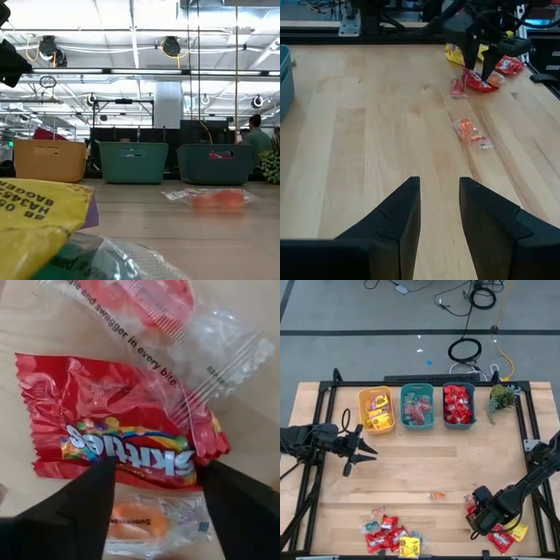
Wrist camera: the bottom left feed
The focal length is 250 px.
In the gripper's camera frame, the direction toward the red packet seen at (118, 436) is up.
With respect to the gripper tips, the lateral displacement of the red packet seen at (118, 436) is 1.7 centimeters to the left.
